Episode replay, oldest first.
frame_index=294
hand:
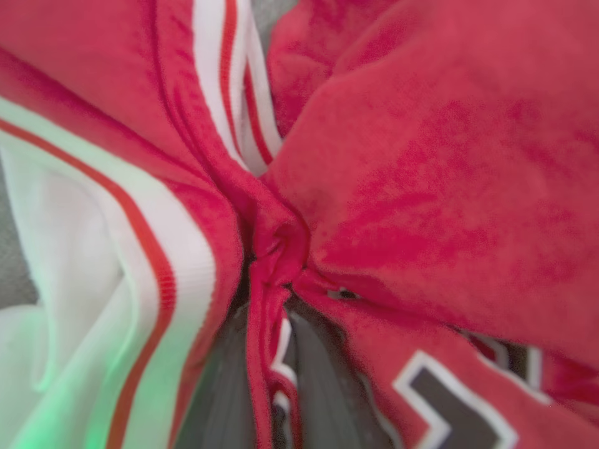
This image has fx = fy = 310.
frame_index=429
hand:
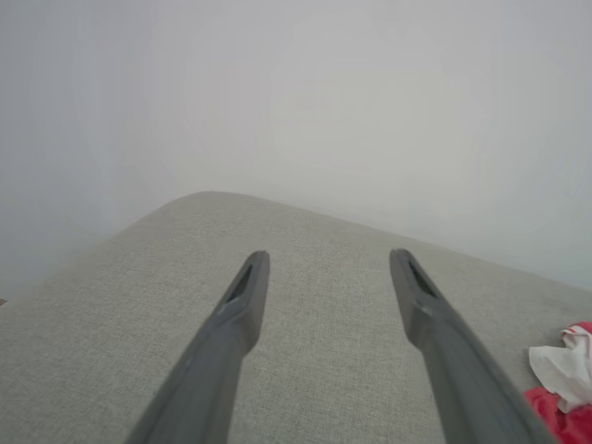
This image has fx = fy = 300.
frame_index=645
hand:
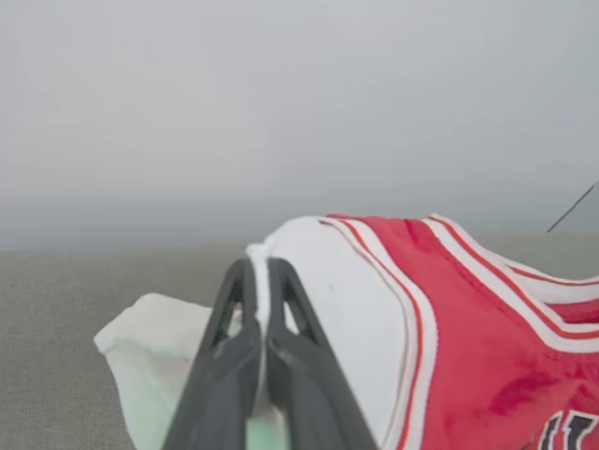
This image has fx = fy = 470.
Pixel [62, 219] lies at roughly 61.1 cm from the camera.
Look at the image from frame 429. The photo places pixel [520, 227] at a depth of 57.2 cm.
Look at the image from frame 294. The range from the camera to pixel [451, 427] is 5.7 cm.
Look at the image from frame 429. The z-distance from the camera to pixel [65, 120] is 65.3 cm.
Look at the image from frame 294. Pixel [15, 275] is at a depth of 8.9 cm.
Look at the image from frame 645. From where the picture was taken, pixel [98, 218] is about 62.2 cm away.
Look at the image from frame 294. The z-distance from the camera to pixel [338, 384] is 6.2 cm.
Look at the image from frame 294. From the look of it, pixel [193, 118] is 7.7 cm from the camera.
